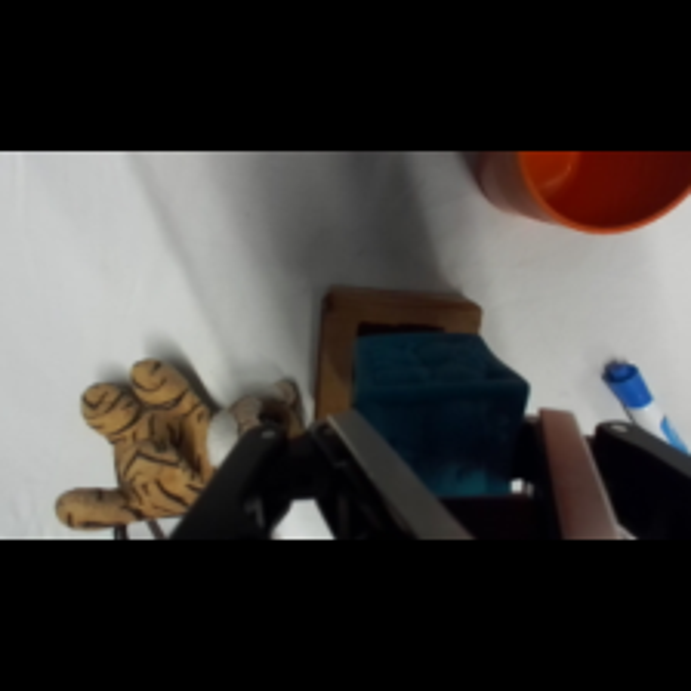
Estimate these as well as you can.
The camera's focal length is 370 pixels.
Along the viewing direction, how far away is the surface at [393, 189] (centimetres)? No need to be exact. Spell it out. twenty-two centimetres
what is distance between the wooden block @ [399, 316] and the blue cube @ [436, 405]
(Unit: centimetres) No need to be exact. Spell it out. nine centimetres
Depth reading at the wooden block @ [399, 316] (centimetres)? No need to be exact. Spell it out. twenty centimetres
I want to know how far the surface at [445, 399] is from the camera. (Unit: centimetres) No need to be exact. Spell it out. twelve centimetres
what is distance of the blue cube @ [436, 405] to the camera
(Unit: centimetres) No need to be exact. Spell it out. twelve centimetres
the surface at [103, 205] or the surface at [522, 168] nearer to camera the surface at [522, 168]
Checking: how far is the surface at [279, 359] from my camera right now (centimetres)? No need to be exact. Spell it out. twenty-five centimetres
